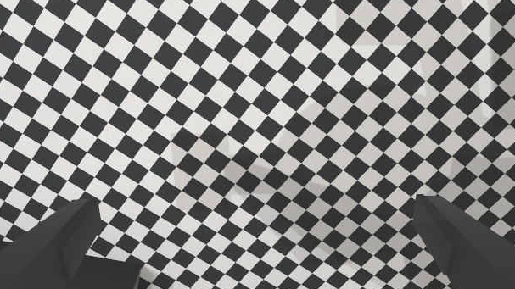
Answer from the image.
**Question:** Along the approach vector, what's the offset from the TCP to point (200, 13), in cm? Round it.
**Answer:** About 6cm along the axis.

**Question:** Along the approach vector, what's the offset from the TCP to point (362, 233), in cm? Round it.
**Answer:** About 7cm along the axis.

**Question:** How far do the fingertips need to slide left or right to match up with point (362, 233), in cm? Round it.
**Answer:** Close to 5cm right.

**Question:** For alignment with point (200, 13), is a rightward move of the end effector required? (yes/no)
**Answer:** No

